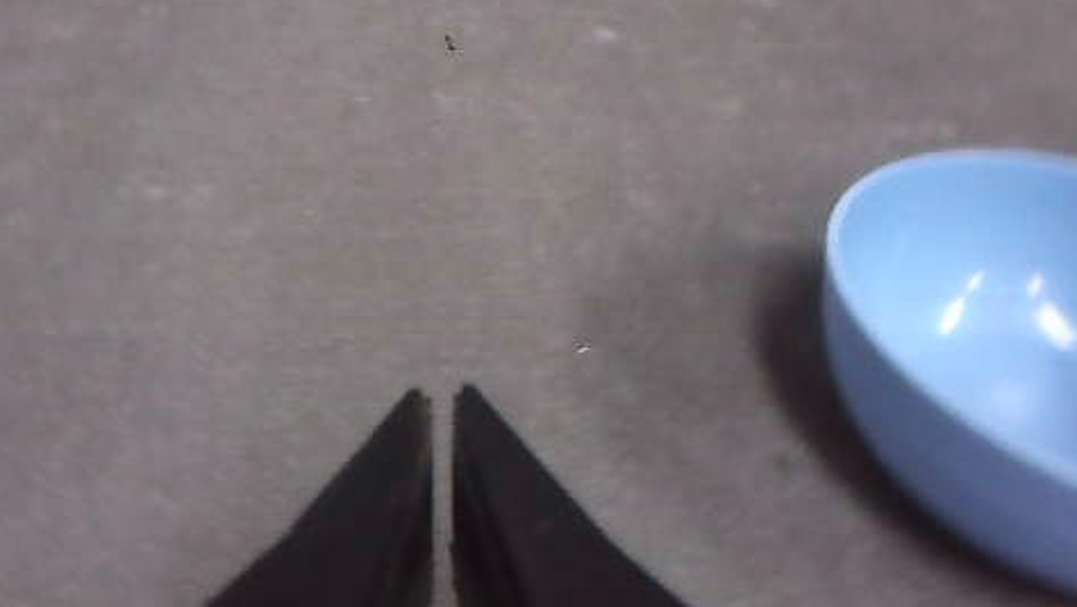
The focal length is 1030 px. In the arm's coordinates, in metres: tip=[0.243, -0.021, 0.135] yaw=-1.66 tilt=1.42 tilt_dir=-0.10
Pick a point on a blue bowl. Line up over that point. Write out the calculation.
Blue bowl: pixel (1000, 362)
Spot straight below the gripper: below the image
Error right in the image ≈ 0.165 m
Error up in the image ≈ 0.140 m
Image right, in the arm's axes = (cos(yaw), sin(yaw)) = (cos(-1.66), sin(-1.66)) = (-0.089, -0.996)
Image up, in the arm's axes = (-sin(yaw), cos(yaw)) = (0.996, -0.089)
Move = error right × image right + error up × image up = 0.165 × (-0.089, -0.996) + 0.140 × (0.996, -0.089) = (0.125, -0.177) m
Goal = tip + move = (0.243, -0.021) + (0.125, -0.177) = (0.368, -0.198) m
Length of the move = √(0.125² + (-0.177)²) = 0.217 m
Lined up before moving (within 0.02 m)? 0.217 ≥ 0.02, so no
